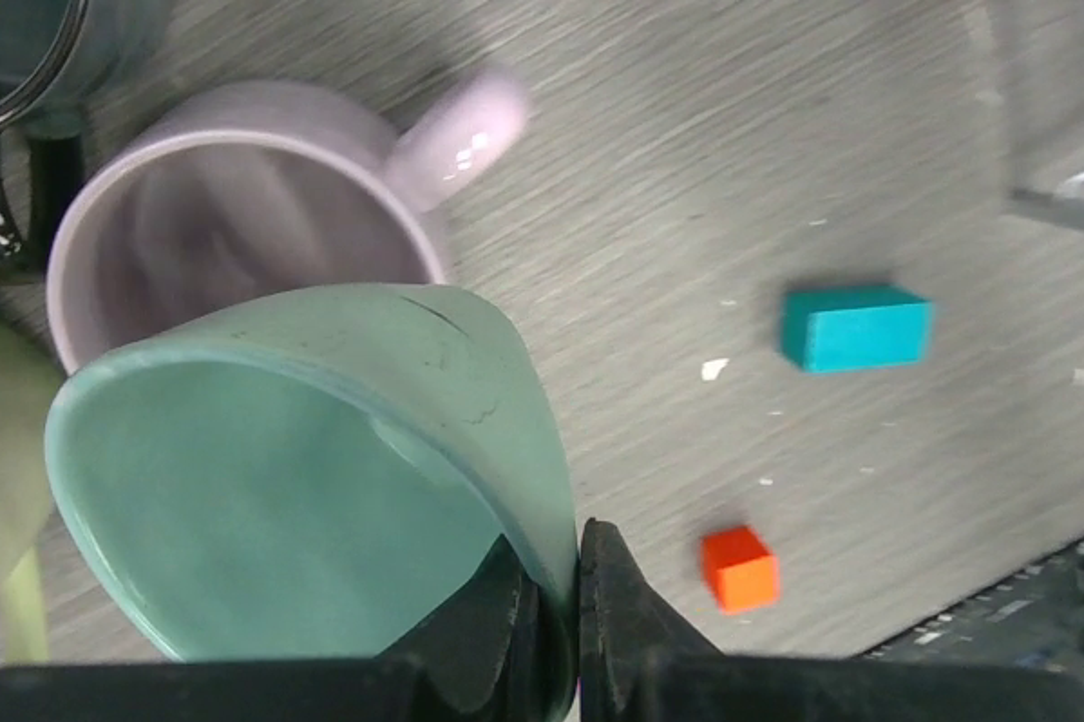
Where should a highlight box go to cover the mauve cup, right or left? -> left
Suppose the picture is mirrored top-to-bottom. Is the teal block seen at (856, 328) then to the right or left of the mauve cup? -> right
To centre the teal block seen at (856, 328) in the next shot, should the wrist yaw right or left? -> right
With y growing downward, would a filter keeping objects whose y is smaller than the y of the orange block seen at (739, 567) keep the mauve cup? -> yes
